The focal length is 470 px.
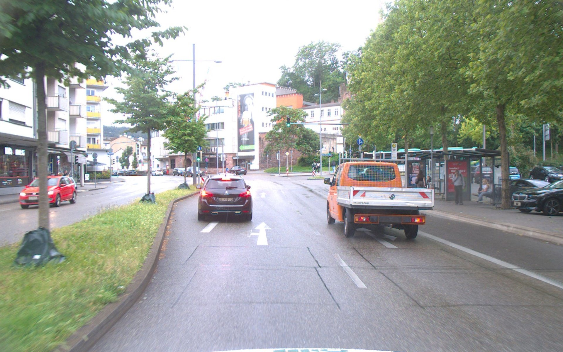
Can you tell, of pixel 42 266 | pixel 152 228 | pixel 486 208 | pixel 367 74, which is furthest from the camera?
pixel 367 74

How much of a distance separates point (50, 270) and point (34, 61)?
2717 mm

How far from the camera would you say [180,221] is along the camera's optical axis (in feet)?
50.2

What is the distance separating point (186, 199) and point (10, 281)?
21837 mm

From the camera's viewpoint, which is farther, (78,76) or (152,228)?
(152,228)

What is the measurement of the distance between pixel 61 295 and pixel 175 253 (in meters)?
4.05

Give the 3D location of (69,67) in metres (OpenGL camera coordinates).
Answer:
(-3.38, 1.57, -7.40)

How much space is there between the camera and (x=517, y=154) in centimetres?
4851

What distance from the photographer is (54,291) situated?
5459 mm

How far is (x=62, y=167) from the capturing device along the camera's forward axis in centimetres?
4462

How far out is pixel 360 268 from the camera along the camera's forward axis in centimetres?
805

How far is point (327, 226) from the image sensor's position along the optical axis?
14.7 meters

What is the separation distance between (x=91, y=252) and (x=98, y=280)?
192cm

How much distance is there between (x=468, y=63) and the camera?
19773mm

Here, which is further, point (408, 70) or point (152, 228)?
point (408, 70)

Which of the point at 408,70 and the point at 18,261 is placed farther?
the point at 408,70

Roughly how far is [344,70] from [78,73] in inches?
1246

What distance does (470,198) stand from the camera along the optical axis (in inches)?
1110

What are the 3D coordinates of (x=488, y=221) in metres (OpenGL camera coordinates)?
(6.82, -1.55, -15.91)

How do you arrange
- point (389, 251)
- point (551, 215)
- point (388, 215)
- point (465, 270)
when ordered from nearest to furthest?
1. point (465, 270)
2. point (389, 251)
3. point (388, 215)
4. point (551, 215)

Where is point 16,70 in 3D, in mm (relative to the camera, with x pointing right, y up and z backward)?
(-3961, 1440, -6960)

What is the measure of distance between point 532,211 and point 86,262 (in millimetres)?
19122

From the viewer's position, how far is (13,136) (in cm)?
3416
